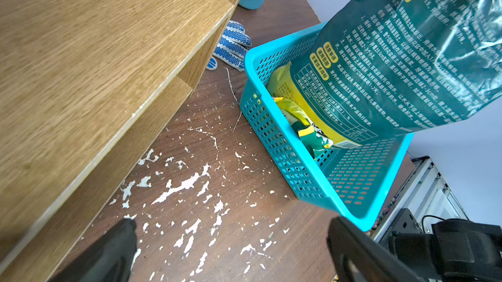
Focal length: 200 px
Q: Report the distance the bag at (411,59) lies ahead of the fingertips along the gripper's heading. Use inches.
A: 7 in
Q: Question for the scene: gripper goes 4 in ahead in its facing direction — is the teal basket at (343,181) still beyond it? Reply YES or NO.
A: YES
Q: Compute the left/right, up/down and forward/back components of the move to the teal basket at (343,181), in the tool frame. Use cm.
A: 19 cm to the right, 16 cm down, 19 cm forward
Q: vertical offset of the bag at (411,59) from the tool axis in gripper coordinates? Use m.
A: 0.03 m up
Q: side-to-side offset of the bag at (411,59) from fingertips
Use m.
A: 0.22 m to the right
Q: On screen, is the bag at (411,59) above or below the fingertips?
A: above
